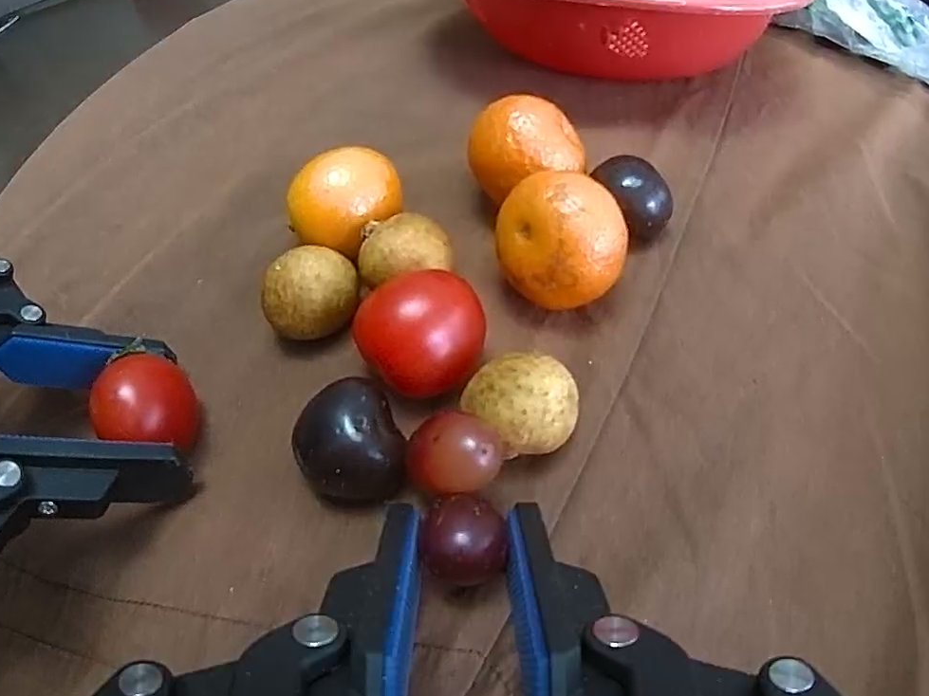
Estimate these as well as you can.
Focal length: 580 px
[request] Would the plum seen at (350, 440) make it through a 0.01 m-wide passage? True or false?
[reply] False
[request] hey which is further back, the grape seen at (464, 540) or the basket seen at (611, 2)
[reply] I think the basket.
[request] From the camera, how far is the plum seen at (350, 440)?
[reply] Close to 0.126 m.
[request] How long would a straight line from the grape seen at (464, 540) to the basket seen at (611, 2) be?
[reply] I get 0.183 m.
